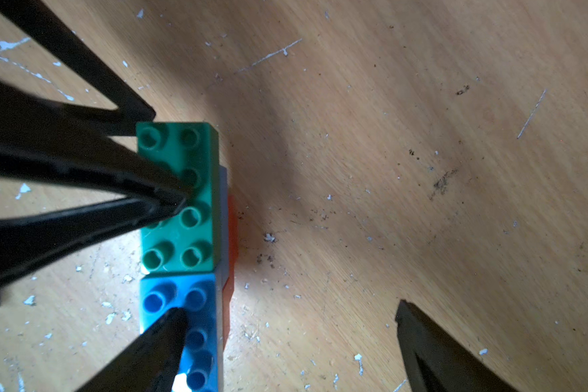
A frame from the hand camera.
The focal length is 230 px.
Would moving the gripper right in the camera's view bring it closer to the light blue brick at column 169, row 292? Answer in JSON.
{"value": "no"}
From the camera's view, to which side is the light blue brick at column 169, row 292 displaced from the gripper, left or right? Answer in JSON.
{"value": "left"}
